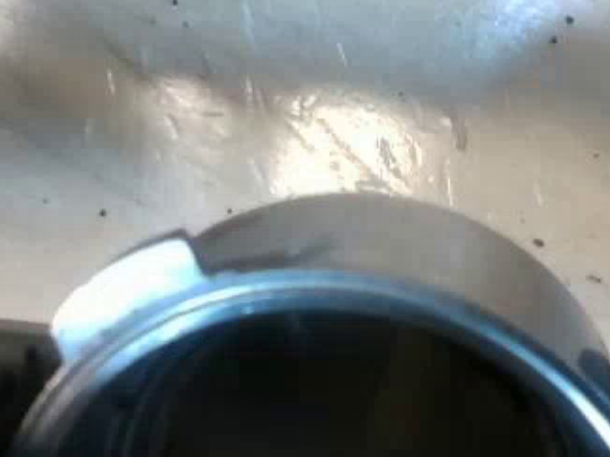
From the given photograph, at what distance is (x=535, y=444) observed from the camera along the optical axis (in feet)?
0.42

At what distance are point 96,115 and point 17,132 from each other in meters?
0.02

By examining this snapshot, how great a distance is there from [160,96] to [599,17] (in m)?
0.10

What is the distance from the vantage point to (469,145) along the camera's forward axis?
0.766ft

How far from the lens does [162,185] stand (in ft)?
0.85

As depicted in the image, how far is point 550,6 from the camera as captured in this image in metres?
0.22

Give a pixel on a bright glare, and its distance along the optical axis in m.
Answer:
(337, 130), 0.242 m

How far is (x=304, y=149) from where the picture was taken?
0.24 m

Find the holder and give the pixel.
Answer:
(337,245)

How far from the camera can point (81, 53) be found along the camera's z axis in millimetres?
257

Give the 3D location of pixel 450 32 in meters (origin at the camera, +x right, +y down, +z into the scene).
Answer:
(0.029, -0.039, 0.229)

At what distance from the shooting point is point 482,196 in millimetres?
235

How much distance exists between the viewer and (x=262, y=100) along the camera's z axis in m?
0.24

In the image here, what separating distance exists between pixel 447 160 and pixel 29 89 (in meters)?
0.10

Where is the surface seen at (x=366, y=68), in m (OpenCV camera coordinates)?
(0.013, -0.033, 0.236)

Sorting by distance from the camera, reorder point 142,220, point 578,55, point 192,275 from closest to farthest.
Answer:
point 192,275 < point 578,55 < point 142,220

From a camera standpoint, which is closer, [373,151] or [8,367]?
[8,367]

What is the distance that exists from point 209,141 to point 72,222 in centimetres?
4.1
